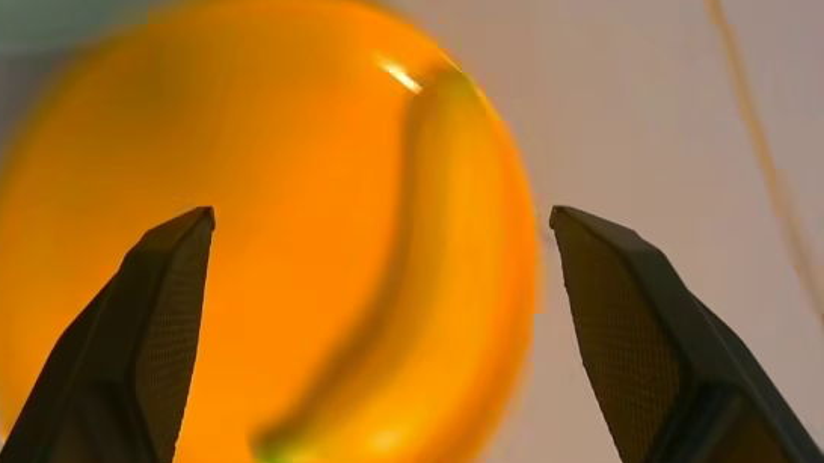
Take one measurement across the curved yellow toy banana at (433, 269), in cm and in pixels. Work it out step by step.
True size: about 14.4 cm
Edges: (348, 459), (497, 130)
Size in pixels = sqrt((497 - 348)^2 + (459 - 130)^2) = 361 px
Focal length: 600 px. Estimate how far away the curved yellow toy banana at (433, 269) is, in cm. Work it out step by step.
Distance from the camera = focal length * true size / size in pixels = 600 * 14.4 / 361 = 23.9 cm
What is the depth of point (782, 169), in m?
0.357
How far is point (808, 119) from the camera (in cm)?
36.7
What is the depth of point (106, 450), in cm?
8.3
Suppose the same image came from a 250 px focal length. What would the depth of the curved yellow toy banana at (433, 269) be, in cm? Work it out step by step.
Distance from the camera = focal length * true size / size in pixels = 250 * 14.4 / 361 = 10.0 cm
